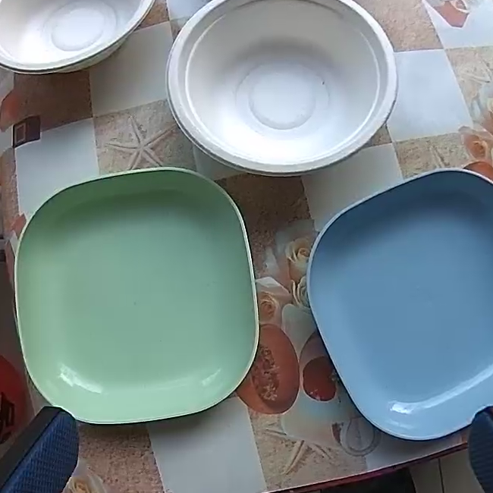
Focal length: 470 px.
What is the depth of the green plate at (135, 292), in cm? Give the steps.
True span ≈ 12.6 cm
Edges: (118, 172), (151, 421)
Apparent span = sqrt((151 - 118)^2 + (421 - 172)^2) = 251 px
Distance = focal length * true span / apparent span = 470 * 12.6 / 251 = 23.6 cm
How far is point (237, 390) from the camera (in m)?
0.224
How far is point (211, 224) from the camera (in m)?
0.233
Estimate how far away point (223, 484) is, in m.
0.220
